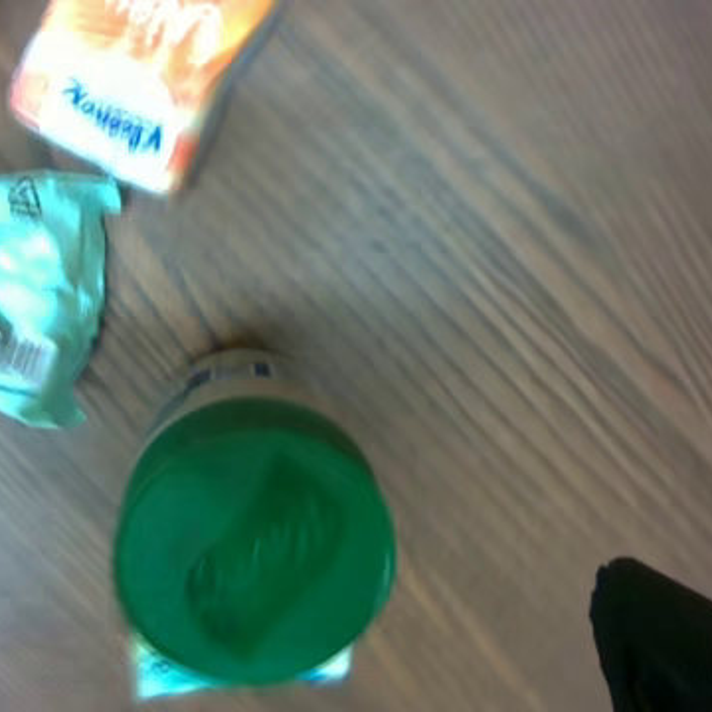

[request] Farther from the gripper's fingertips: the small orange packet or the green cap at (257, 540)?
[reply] the small orange packet
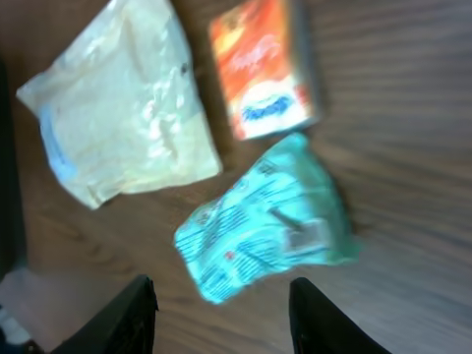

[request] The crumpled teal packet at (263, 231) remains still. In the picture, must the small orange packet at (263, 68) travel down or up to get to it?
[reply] down
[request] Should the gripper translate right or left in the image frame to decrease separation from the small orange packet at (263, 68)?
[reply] right
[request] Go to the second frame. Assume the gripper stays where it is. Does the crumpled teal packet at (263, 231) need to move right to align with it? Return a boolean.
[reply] false
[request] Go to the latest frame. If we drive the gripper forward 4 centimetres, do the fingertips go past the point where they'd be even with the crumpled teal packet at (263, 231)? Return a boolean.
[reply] false
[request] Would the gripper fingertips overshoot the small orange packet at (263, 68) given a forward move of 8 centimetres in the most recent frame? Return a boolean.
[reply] false
